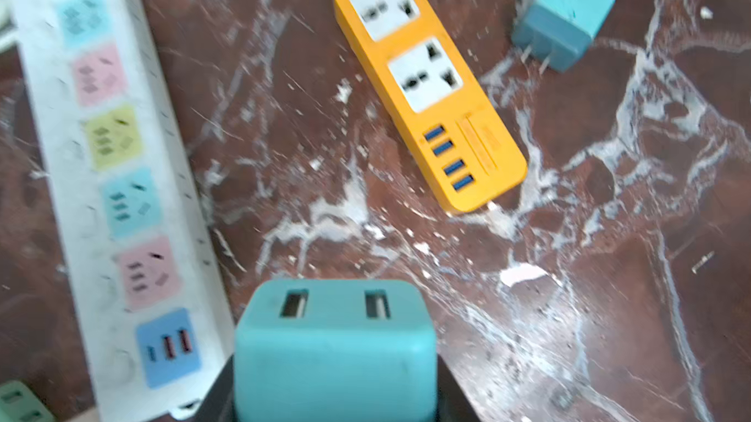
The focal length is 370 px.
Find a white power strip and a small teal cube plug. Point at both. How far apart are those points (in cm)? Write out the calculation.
White power strip: at (137, 245), depth ≈ 22.5 cm
Small teal cube plug: at (555, 33), depth ≈ 22.4 cm
Difference in the image plane ≈ 28.1 cm
Depth difference = 22.5 - 22.4 = 0.1 cm
Total distance = sqrt(difference in the image plane^2 + depth difference^2) = sqrt(28.1^2 + 0.1^2) = 28.1 cm
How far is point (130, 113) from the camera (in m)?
0.238
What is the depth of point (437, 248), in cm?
23.8
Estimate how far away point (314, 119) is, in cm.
25.8
